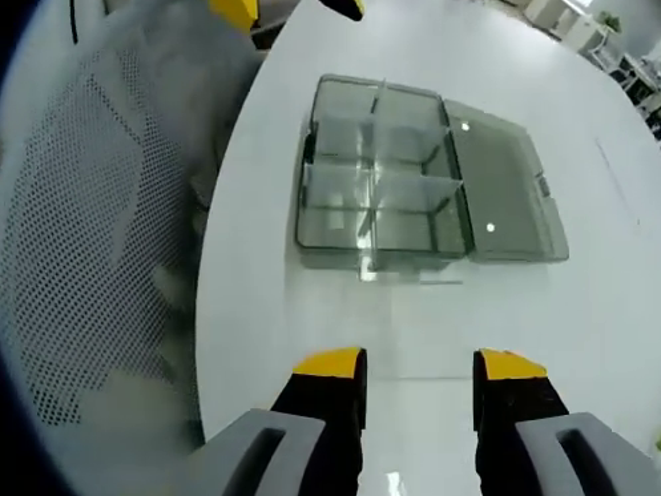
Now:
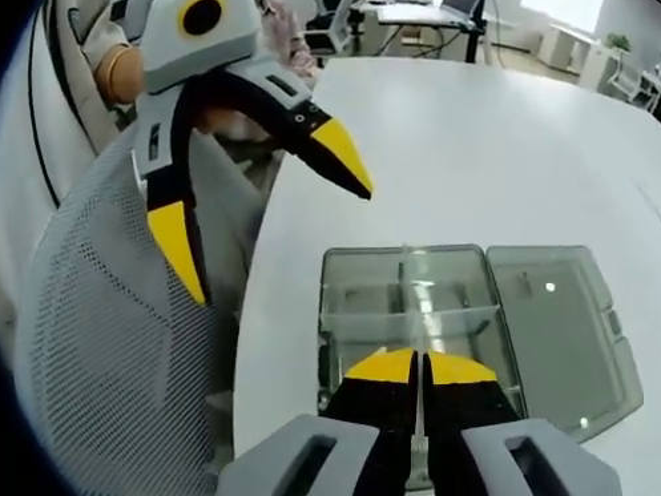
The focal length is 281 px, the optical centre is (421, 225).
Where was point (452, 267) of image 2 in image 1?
[415, 112]
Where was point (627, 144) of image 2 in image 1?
[583, 91]
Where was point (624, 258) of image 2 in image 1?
[559, 160]
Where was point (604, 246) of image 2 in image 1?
[542, 145]
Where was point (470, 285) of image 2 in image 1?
[426, 128]
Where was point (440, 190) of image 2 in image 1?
[411, 70]
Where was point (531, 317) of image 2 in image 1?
[473, 155]
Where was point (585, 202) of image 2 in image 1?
[532, 112]
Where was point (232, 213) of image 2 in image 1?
[233, 60]
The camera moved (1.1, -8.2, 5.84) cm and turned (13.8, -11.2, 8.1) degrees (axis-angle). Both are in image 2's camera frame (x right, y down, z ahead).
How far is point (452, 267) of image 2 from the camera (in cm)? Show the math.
Same point in image 1: (415, 112)
Lens distortion: too large to triangulate
Depth ≈ 21.9 cm
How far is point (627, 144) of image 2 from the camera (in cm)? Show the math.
Same point in image 1: (583, 91)
Lens distortion: too large to triangulate
Depth ≈ 50.2 cm
